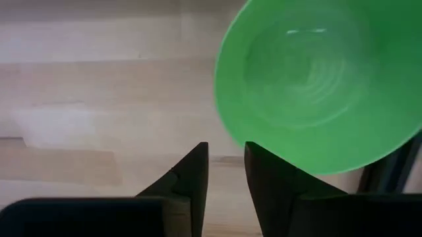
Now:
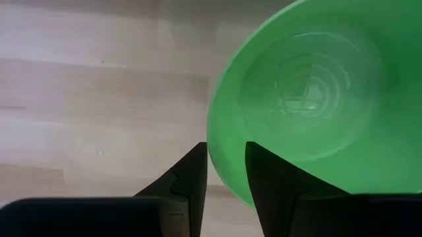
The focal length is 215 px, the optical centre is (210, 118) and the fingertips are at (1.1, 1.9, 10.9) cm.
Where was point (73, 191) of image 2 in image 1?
[122, 169]
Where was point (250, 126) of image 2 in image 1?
[257, 102]
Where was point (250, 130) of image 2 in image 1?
[258, 106]
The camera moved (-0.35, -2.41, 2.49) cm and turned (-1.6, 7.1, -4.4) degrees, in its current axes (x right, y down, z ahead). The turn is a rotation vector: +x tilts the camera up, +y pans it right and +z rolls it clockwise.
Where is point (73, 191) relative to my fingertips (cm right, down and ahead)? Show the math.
Match in image 1: (122, 169)
Lens distortion: small
Without the rotation = (122, 169) rotated by (1.6, -7.1, 4.4) degrees = (86, 157)
Parallax in y = 157 − 191 = -34 px
Pixels from centre = 157 − 118 = 39 px
Depth = (focal length × move down − pixels from centre × move ahead) ÷ parallax = (215 × (-2.41) − 39 × 2.49) ÷ (-34) = (-518.15 − 97.11) ÷ (-34) = -615.26 ÷ (-34) = 18.1 cm
Right of the camera ≈ -11.7 cm
Down from the camera ≈ 6.2 cm
From the fingertips = (right, down, depth) − fingertips = (-11.7, 6.2, 18.1) − (1.1, 1.9, 10.9) = (-12.8, 4.3, 7.2) cm
Between the fingers? no
